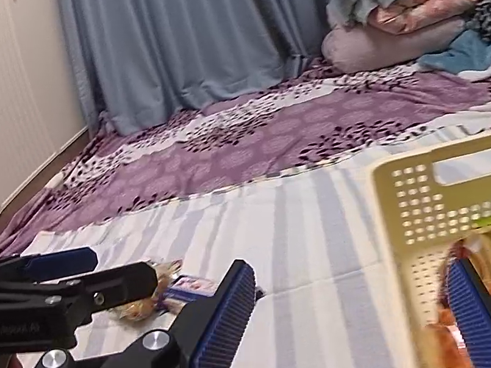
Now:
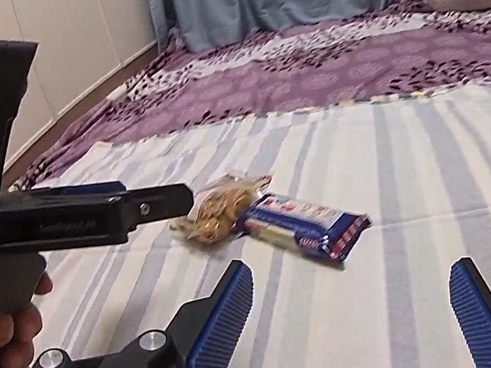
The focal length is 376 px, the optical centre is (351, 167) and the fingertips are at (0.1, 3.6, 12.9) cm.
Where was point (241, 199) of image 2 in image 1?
[160, 282]
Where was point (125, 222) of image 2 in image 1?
[73, 321]
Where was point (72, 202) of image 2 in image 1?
[16, 302]
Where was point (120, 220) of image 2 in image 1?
[65, 322]
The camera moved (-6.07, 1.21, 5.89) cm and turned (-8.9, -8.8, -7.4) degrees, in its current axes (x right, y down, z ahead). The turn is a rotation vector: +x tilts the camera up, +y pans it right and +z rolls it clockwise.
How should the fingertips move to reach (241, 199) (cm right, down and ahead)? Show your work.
Match in image 1: (160, 282)
Lens distortion: too large to triangulate
Estimated depth: about 35.4 cm
Right of the camera: about -10.8 cm
Down from the camera: about 3.1 cm
From the fingertips = (right, down, depth) - fingertips = (-10.8, 3.1, 35.4) - (0.1, 3.6, 12.9) = (-10.9, -0.5, 22.5) cm
Would closing now pinch that exact spot? no
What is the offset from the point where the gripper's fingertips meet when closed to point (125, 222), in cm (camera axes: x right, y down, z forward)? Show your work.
Match in image 1: (73, 321)
Lens distortion: too large to triangulate
Estimated depth: about 14.0 cm
Right of the camera: about -9.8 cm
Down from the camera: about 2.4 cm
From the fingertips = (right, down, depth) - fingertips = (-9.8, 2.4, 14.0) - (0.1, 3.6, 12.9) = (-9.9, -1.2, 1.1) cm
Would closing now pinch that exact spot? no
